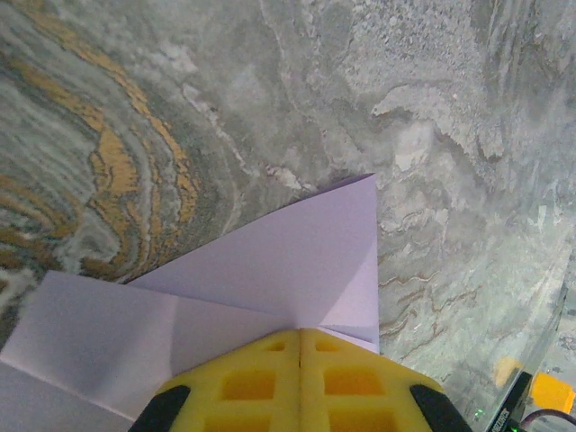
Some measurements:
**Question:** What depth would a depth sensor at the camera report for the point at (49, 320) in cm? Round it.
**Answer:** 5

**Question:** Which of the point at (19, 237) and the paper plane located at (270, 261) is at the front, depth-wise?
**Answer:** point at (19, 237)

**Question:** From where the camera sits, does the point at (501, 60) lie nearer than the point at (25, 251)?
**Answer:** no

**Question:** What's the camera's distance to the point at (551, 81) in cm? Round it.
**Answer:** 21

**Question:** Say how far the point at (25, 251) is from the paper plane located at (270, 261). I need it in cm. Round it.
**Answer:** 4

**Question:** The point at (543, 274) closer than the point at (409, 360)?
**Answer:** no

